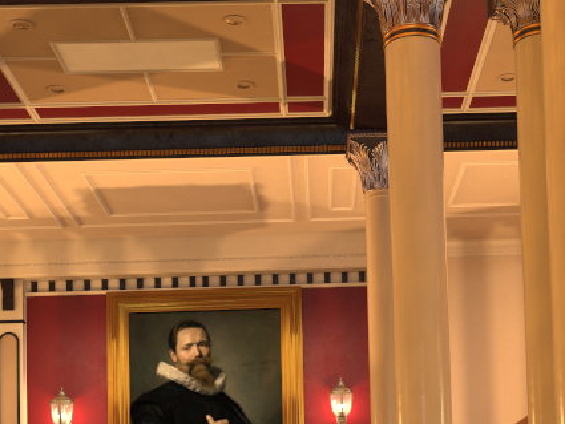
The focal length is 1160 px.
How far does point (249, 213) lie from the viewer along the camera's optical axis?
14.4m

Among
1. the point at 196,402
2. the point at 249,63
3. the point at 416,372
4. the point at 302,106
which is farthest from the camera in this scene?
the point at 196,402

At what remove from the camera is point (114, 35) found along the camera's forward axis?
957 cm

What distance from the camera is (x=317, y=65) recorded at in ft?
33.2

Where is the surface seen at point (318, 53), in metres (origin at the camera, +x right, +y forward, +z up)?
(0.28, 9.92, 1.24)

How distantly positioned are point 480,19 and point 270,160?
3769 millimetres

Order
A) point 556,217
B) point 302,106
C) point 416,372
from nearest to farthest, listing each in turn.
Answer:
point 556,217 → point 416,372 → point 302,106

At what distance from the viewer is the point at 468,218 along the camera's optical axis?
14794 millimetres

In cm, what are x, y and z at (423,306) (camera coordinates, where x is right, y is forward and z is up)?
(86, 706, -56)

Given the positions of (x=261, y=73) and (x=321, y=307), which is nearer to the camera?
(x=261, y=73)

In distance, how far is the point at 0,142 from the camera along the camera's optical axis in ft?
37.1

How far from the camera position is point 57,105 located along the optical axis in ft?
35.4

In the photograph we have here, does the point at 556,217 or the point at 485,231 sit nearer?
the point at 556,217

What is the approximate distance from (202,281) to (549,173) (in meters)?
9.40

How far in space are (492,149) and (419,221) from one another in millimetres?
4185

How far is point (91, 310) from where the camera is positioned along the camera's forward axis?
15.4m

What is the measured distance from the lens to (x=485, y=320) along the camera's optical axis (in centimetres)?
1548

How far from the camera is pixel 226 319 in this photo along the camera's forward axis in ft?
50.3

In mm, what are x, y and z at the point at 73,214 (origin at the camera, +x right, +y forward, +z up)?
(-2473, 14287, -71)

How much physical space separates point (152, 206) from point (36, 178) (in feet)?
5.02

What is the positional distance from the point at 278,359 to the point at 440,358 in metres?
8.29

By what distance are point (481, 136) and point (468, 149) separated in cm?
17

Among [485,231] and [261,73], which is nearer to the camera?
[261,73]
